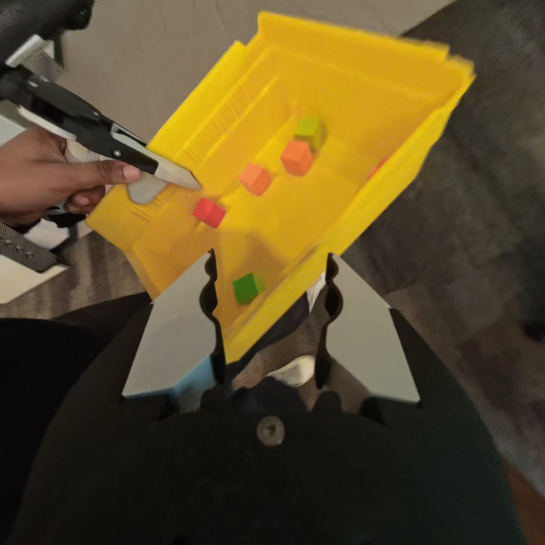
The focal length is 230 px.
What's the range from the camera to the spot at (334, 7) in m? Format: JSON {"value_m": 1.34}
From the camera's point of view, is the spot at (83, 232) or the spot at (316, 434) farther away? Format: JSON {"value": "spot at (83, 232)"}
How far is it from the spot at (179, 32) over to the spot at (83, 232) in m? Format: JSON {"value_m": 1.75}
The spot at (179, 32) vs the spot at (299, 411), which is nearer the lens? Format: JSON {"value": "spot at (299, 411)"}
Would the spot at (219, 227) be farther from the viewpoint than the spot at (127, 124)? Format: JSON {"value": false}
